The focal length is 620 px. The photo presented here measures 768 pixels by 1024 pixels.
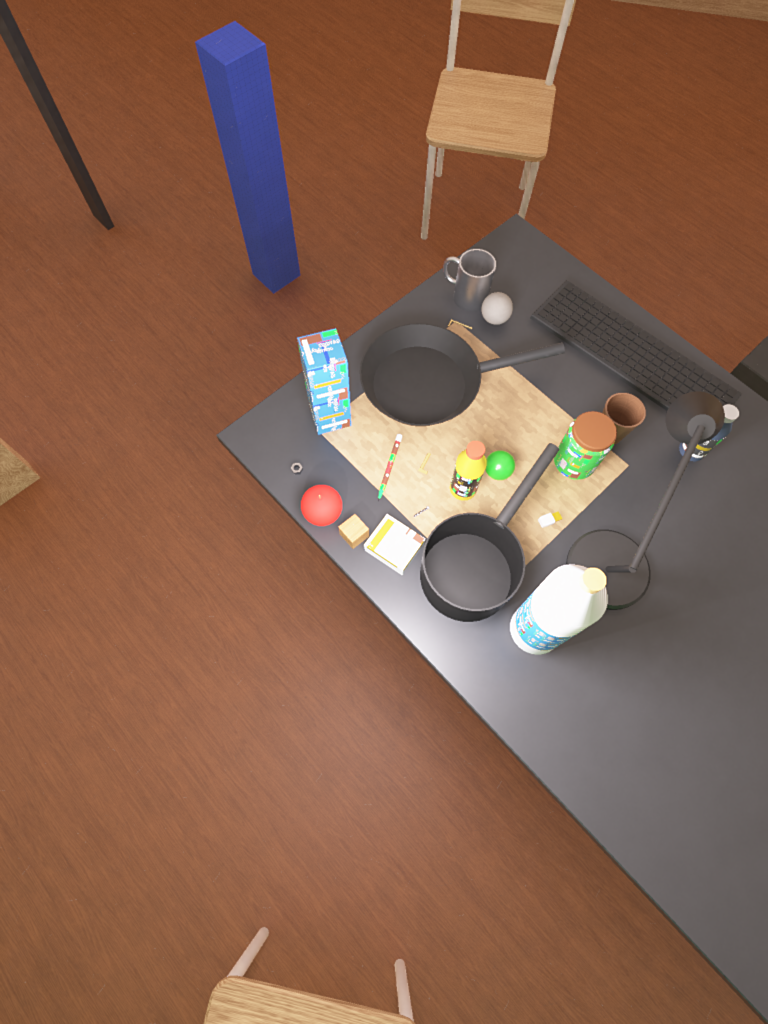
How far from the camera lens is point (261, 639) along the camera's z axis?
2.002 metres

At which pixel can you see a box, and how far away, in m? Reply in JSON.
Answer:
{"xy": [394, 544], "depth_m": 1.099}

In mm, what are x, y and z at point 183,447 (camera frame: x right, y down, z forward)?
(-731, -235, 2261)

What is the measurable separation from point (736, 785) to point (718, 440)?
23.01 inches

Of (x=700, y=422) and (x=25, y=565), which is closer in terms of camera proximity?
(x=700, y=422)

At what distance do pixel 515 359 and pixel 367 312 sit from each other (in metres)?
1.416

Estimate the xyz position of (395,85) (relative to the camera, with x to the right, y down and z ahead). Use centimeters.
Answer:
(5.6, -208.1, 302.6)

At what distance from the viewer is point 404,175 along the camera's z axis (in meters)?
2.796

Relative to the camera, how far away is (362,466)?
1191mm

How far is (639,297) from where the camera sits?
100.46 inches

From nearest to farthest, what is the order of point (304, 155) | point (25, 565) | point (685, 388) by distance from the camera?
point (685, 388), point (25, 565), point (304, 155)

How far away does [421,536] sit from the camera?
110.6cm

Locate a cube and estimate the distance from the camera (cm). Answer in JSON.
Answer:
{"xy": [353, 531], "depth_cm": 110.0}

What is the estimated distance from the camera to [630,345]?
1.286 metres

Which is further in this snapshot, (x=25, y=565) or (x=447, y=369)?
(x=25, y=565)

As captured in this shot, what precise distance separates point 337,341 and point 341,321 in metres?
1.527

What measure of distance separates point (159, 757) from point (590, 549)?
4.763ft

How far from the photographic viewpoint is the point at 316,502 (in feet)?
3.570

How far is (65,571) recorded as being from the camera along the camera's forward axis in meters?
2.079
